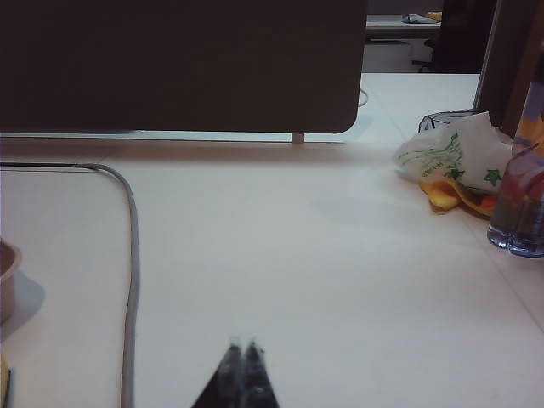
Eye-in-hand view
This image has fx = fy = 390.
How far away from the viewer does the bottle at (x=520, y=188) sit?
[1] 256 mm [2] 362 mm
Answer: 2
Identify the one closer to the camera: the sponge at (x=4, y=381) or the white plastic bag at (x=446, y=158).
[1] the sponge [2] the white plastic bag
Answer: 1
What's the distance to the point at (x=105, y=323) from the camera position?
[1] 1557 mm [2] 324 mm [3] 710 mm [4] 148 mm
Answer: 2
